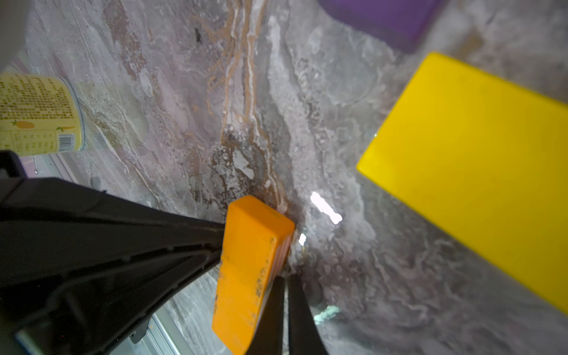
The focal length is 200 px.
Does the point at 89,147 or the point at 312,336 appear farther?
the point at 89,147

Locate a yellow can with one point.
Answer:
(36, 113)

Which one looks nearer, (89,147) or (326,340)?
(326,340)

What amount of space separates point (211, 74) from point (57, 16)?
0.711ft

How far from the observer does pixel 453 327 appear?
0.065 metres

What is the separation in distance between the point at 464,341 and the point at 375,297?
0.088 feet

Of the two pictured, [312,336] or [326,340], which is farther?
[326,340]

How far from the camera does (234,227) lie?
0.297 feet

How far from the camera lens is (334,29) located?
65mm

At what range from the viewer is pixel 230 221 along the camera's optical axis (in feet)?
0.299

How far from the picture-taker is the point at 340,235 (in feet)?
0.261

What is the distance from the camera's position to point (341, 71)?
2.63 inches

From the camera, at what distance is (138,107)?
0.468ft

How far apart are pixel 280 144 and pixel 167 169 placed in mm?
95

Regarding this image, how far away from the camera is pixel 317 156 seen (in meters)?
0.078

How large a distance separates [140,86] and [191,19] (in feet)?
0.218

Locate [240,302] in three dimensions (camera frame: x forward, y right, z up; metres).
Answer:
(0.099, -0.022, -0.059)

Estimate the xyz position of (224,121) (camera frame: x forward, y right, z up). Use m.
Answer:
(0.100, -0.030, 0.025)
